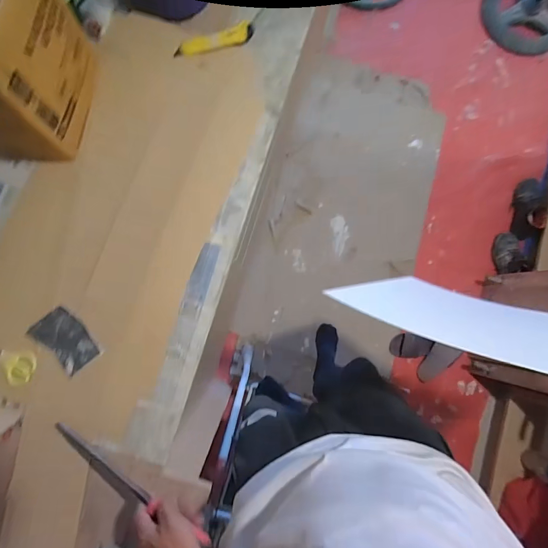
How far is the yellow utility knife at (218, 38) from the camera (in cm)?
68.0
